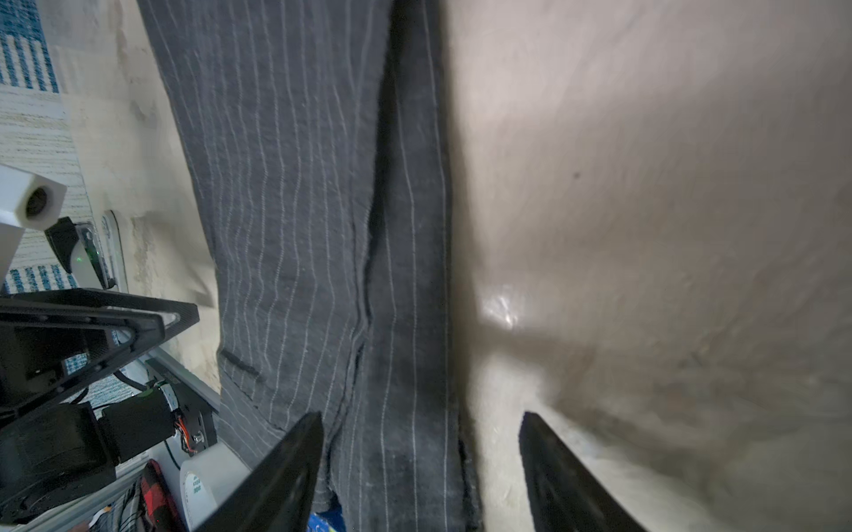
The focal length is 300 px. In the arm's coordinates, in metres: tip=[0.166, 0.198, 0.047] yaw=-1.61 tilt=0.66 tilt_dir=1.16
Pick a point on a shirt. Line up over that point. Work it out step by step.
Shirt: at (300, 207)
Where the gripper would land: (446, 402)
Error right in the picture ≈ -0.071 m
Error up in the picture ≈ 0.062 m
Picture right, in the arm's axes = (cos(yaw), sin(yaw)) = (cos(-1.61), sin(-1.61)) = (-0.039, -0.999)
Picture up, in the arm's axes = (-sin(yaw), cos(yaw)) = (0.999, -0.039)
Move = error right × picture right + error up × picture up = -0.071 × (-0.039, -0.999) + 0.062 × (0.999, -0.039) = (0.065, 0.069) m
New position = tip + move = (0.166, 0.198) + (0.065, 0.069) = (0.231, 0.267) m
Length of the move = √(0.065² + 0.069²) = 0.095 m
Lined up already (within 0.02 m)? 0.095 ≥ 0.02, so no
